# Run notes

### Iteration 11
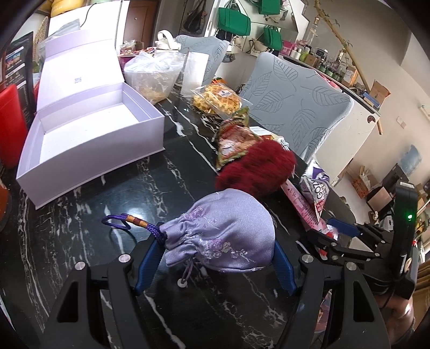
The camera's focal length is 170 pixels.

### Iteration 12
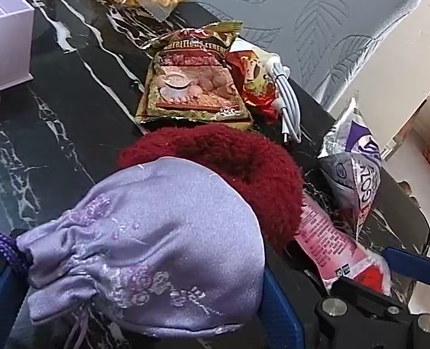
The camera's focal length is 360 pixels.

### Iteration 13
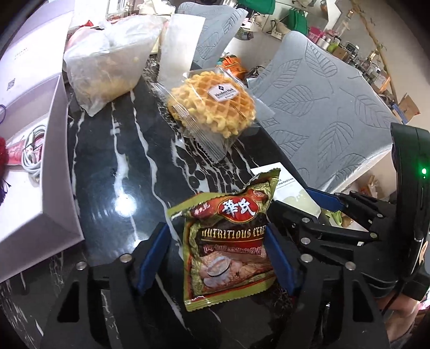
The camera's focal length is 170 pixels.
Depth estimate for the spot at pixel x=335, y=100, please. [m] 0.305
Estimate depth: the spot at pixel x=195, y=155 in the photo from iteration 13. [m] 0.174
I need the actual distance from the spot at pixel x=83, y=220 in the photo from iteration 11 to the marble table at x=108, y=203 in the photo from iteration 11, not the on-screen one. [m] 0.038
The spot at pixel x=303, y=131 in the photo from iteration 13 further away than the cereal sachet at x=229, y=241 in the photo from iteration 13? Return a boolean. True
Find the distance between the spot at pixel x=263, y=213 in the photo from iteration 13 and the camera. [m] 0.105
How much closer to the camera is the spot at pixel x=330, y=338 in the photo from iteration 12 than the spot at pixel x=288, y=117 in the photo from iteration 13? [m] 0.321
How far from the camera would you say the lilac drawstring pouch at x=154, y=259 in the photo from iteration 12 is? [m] 0.087
